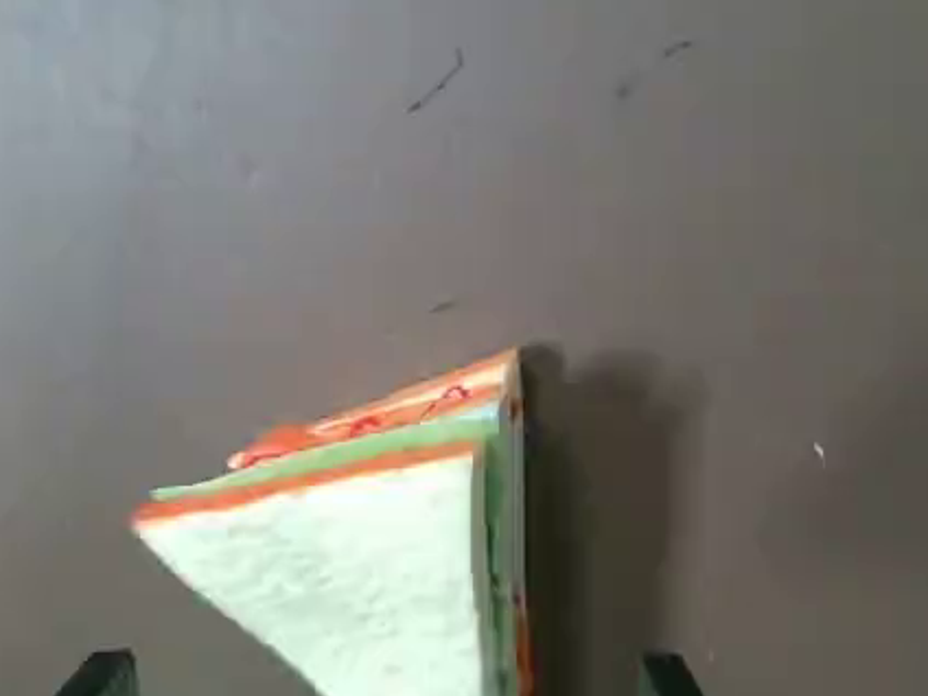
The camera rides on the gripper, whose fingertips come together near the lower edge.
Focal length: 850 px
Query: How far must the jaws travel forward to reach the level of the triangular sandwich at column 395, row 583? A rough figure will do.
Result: around 6 centimeters
